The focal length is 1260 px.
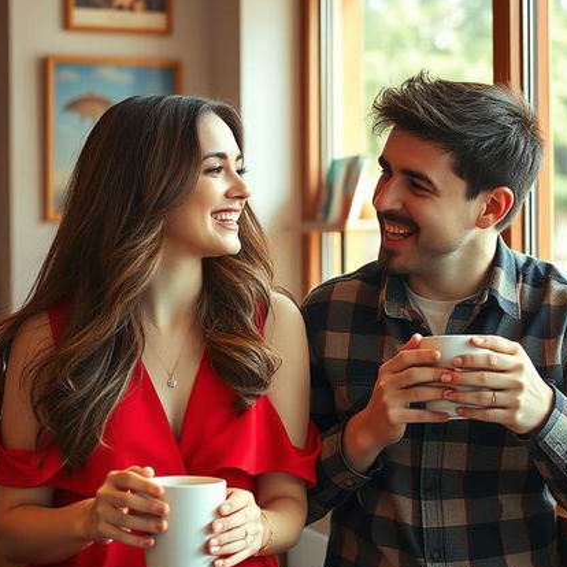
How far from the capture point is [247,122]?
460 centimetres

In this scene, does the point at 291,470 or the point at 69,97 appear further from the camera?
the point at 69,97

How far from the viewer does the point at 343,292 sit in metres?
2.25

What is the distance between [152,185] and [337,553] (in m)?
0.71

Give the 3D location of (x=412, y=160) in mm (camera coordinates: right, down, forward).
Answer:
(222, -210, 2154)

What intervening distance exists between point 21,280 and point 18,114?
0.63m

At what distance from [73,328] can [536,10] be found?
6.28 ft

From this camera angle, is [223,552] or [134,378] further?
[134,378]

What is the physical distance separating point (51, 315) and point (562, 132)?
885 centimetres

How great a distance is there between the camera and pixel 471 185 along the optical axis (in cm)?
216

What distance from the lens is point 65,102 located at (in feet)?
15.6

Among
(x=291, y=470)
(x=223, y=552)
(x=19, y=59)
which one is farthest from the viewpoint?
(x=19, y=59)

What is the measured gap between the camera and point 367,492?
2125 mm

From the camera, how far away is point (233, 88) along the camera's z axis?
469cm

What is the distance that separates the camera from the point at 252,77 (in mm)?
4611

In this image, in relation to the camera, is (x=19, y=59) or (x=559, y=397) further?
(x=19, y=59)

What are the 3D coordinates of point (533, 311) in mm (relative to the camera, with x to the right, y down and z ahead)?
(419, 47, 2109)

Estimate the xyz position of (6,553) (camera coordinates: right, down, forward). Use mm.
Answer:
(-435, 425, 1979)

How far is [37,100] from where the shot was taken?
475 cm

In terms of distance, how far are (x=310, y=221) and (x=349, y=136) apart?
0.35 m

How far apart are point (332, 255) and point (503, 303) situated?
2.52m

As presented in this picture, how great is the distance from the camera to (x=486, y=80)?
3.79 metres

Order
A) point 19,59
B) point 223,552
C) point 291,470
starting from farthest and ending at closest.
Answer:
point 19,59 → point 291,470 → point 223,552
